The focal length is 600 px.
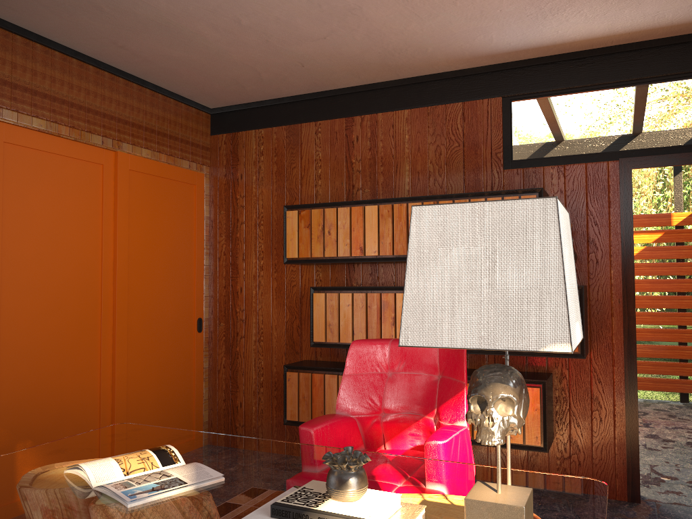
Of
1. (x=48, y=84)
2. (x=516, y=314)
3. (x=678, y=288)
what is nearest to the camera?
(x=516, y=314)

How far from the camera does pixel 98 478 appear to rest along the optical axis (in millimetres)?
1738

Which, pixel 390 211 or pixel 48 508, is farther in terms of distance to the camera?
pixel 390 211

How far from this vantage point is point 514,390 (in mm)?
1194

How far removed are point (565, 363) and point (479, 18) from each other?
1987 millimetres

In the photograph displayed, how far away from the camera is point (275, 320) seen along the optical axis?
4.33m

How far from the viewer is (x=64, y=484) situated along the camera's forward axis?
1.75 meters

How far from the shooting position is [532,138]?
3.65 m

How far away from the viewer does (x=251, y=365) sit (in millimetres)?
4400

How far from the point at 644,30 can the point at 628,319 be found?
158cm

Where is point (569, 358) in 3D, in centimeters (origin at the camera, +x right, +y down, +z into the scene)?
(130, 58, 349)

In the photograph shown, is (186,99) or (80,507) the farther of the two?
(186,99)

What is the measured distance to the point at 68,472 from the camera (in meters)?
1.83

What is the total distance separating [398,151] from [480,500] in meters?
3.02

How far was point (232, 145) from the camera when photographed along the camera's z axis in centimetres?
455

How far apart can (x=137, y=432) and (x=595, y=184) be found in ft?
9.05

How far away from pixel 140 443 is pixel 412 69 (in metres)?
2.74

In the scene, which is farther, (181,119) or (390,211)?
(181,119)

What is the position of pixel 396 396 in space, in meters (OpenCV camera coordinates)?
(0.23, 0.63, 2.77)

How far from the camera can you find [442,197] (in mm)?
3547

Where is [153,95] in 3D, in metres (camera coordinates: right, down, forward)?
(-1.31, -1.11, 4.07)

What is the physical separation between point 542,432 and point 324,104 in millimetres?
2561

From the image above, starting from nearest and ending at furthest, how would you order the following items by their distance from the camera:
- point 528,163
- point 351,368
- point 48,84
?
point 351,368 → point 48,84 → point 528,163
